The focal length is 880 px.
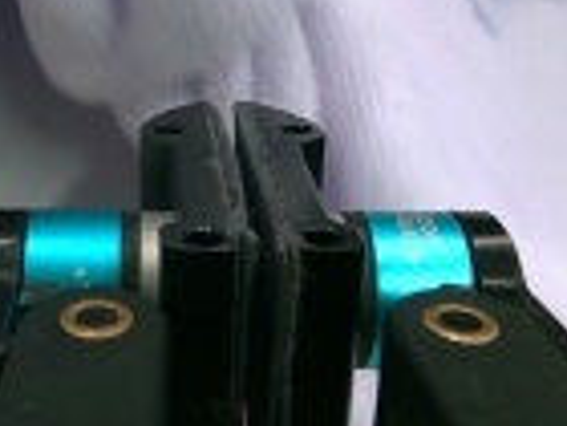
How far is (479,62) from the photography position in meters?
0.185

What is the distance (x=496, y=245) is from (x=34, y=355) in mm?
45

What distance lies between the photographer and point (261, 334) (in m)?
0.085

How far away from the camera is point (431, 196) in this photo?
0.514ft

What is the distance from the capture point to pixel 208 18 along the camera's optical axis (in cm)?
11.4

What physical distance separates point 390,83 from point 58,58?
0.239ft

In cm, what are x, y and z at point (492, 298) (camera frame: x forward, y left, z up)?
(8.5, -1.8, -0.8)

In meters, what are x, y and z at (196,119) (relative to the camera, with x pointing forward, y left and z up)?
(0.098, 0.010, 0.010)

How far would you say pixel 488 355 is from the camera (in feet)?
0.236

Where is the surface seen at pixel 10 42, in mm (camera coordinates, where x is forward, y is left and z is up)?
(136, 44, 27)

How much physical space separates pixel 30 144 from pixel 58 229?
0.047 m

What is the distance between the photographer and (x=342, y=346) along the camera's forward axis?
0.081 metres

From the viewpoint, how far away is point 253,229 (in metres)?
0.089

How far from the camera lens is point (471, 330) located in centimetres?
7.6

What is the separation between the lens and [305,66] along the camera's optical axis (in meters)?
0.153
